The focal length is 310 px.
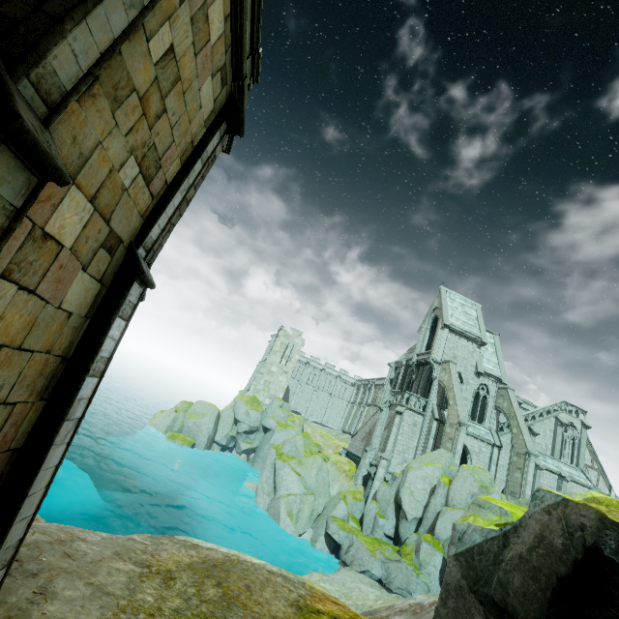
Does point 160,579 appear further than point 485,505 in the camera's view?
No

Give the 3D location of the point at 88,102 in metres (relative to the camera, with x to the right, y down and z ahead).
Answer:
(-2.84, -2.66, 3.97)

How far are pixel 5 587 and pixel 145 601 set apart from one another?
8.12ft

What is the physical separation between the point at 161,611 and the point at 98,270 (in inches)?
272

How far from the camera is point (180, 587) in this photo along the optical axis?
24.8 ft

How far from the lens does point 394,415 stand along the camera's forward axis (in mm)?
31641

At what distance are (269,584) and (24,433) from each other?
7647 millimetres

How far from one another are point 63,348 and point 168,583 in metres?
6.50

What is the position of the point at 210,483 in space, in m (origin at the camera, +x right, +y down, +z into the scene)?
(-10.46, 18.32, 32.66)

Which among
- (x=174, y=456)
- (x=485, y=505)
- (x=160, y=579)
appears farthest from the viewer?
(x=174, y=456)

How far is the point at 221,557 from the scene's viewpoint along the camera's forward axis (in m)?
9.34

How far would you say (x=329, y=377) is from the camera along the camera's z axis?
218ft

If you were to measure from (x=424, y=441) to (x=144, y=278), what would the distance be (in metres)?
30.6

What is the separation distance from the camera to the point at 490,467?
29719mm

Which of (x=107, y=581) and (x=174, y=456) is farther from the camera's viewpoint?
(x=174, y=456)

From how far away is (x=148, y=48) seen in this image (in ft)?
14.9

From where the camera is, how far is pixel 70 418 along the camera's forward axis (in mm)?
5547

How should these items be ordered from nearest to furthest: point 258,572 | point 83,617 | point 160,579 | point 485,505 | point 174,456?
1. point 83,617
2. point 160,579
3. point 485,505
4. point 258,572
5. point 174,456

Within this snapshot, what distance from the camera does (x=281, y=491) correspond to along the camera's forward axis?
90.3 ft

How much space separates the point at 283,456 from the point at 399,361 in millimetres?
18628

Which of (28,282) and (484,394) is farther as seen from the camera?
(484,394)

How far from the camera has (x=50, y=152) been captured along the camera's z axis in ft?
10.2

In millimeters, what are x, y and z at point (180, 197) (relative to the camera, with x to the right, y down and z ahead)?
(-3021, -2614, 7242)
